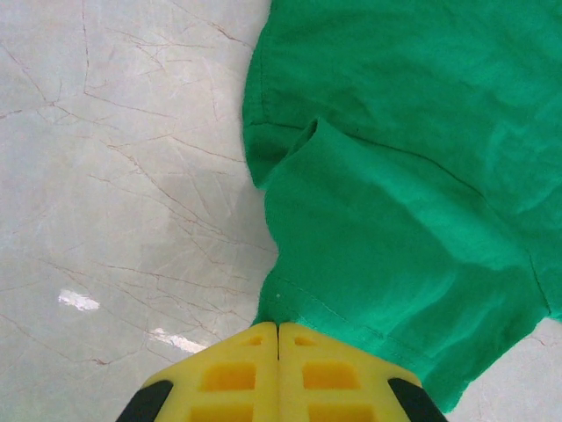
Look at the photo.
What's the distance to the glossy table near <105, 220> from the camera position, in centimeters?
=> 14.8 centimeters.
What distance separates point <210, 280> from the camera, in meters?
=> 0.159 meters.
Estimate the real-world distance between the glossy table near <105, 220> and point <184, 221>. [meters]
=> 0.033 meters.
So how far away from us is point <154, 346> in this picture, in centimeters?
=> 15.5 centimeters.
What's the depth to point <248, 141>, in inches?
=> 6.1 inches.
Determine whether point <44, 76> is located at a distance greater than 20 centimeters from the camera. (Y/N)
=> N.
